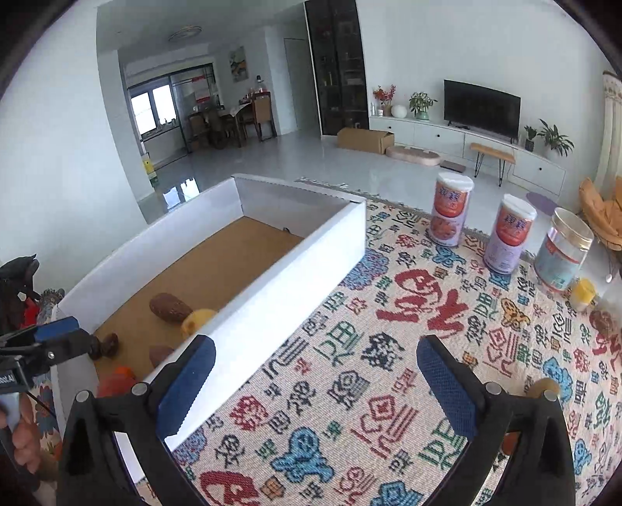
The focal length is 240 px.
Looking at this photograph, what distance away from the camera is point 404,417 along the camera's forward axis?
0.194 metres

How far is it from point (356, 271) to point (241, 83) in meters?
4.873

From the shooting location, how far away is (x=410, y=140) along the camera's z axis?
228.2 centimetres

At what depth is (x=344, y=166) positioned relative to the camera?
220.3 centimetres

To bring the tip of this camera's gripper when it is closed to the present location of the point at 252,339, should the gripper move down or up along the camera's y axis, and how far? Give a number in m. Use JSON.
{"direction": "down", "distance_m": 0.036}

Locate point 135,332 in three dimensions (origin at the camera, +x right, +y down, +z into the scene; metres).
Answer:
(-0.288, 0.104, 0.298)

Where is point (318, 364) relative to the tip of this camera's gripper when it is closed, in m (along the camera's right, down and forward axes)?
(0.003, 0.071, 0.124)

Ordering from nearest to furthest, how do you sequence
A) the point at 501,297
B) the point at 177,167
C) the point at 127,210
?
the point at 501,297 → the point at 127,210 → the point at 177,167

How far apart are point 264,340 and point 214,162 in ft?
11.695

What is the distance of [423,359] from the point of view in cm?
9.7

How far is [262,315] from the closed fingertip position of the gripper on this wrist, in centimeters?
11.2

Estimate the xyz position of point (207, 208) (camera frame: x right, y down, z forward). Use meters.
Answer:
(-0.216, -0.120, 0.441)

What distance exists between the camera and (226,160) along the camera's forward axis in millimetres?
3028

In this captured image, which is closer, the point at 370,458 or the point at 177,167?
the point at 370,458

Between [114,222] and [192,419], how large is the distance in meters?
1.932

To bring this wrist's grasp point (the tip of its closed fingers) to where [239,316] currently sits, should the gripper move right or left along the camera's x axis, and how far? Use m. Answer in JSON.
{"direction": "left", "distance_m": 0.067}

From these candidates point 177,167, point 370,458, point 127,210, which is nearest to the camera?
point 370,458

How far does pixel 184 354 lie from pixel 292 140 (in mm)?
3776

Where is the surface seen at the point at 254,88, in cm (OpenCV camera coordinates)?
(-106.9, -320.1, 331.2)

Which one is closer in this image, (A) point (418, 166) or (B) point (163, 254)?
(B) point (163, 254)

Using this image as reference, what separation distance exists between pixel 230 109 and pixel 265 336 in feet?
13.737

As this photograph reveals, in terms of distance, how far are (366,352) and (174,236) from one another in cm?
39.3

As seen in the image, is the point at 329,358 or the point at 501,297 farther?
the point at 501,297

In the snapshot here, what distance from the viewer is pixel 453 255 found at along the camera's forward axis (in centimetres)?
35.2

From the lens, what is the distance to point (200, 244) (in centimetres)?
45.7

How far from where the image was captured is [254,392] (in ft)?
0.765

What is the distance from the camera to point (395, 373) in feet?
0.763
